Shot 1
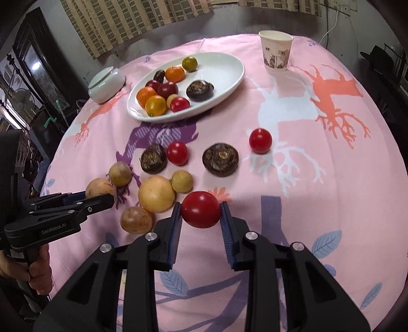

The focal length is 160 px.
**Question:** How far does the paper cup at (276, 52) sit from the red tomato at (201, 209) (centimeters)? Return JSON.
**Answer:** {"answer_cm": 31.4}

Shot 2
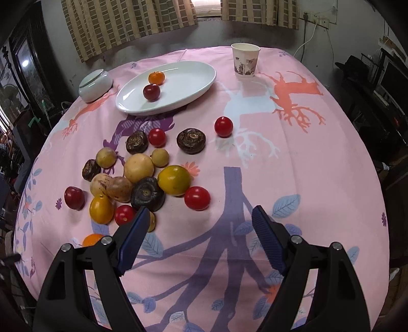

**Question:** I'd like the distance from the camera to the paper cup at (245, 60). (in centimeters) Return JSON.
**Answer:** {"answer_cm": 29.8}

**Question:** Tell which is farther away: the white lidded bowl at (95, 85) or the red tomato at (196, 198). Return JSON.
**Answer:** {"answer": "white lidded bowl"}

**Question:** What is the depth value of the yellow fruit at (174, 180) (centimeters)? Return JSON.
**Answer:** {"answer_cm": 18.2}

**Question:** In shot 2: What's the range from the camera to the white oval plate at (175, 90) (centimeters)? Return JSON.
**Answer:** {"answer_cm": 34.4}

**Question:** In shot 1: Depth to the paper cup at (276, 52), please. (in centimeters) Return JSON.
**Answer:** {"answer_cm": 22.0}

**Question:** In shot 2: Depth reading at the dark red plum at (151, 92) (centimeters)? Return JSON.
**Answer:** {"answer_cm": 30.7}

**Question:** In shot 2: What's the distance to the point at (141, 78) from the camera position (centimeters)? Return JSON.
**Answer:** {"answer_cm": 38.8}

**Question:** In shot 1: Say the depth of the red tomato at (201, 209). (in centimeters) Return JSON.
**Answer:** {"answer_cm": 10.6}

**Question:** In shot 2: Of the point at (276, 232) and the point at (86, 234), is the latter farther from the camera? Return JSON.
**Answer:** {"answer": true}

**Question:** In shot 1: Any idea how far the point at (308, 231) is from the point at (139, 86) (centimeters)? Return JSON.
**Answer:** {"answer_cm": 43.0}

